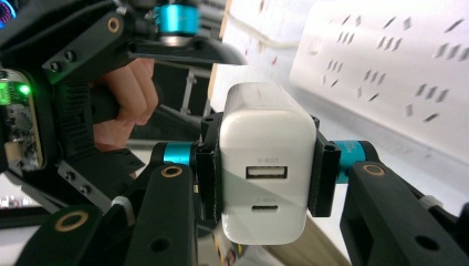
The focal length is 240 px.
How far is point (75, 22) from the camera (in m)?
0.10
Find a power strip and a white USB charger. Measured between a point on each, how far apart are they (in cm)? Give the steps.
Power strip: at (388, 67), depth ≈ 17.4 cm
White USB charger: at (266, 137), depth ≈ 8.1 cm
Difference across the image ≈ 11.3 cm
Depth difference = 17.4 - 8.1 = 9.3 cm
Straight-line distance = sqrt(difference across the image^2 + depth difference^2) = sqrt(11.3^2 + 9.3^2) = 14.6 cm
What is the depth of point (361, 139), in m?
0.22
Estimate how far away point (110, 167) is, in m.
0.13
